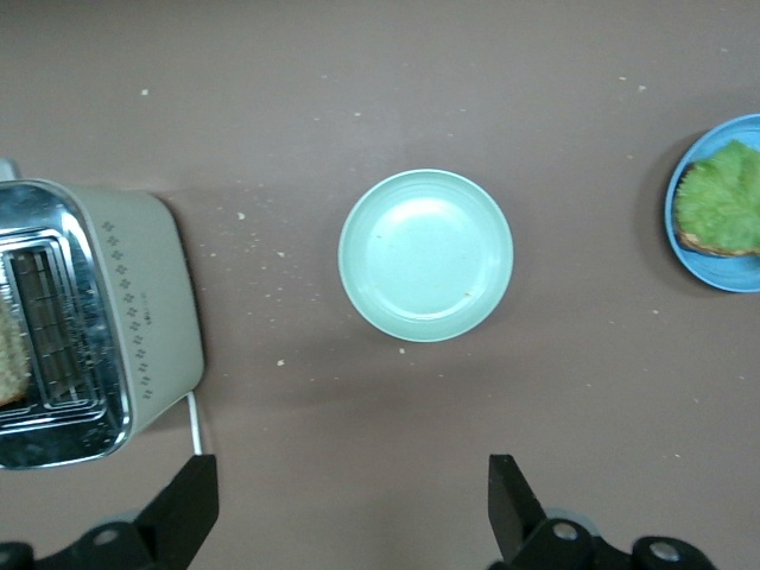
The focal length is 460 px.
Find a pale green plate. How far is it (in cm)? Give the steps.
Position in the image: (426, 257)
Edge pixels: (337, 255), (513, 255)
Apparent size = 513 - 337 = 176 px
Physical size ≈ 20.2 cm
Depth = focal length × physical size / apparent size = 460 × 20.2 / 176 = 52.8 cm
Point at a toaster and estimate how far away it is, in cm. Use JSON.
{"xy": [89, 320], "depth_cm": 38.2}
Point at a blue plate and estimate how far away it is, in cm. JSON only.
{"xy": [720, 271], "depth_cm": 53.7}
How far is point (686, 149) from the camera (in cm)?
53.1
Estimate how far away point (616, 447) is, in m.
0.582
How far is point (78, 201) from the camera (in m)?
0.383
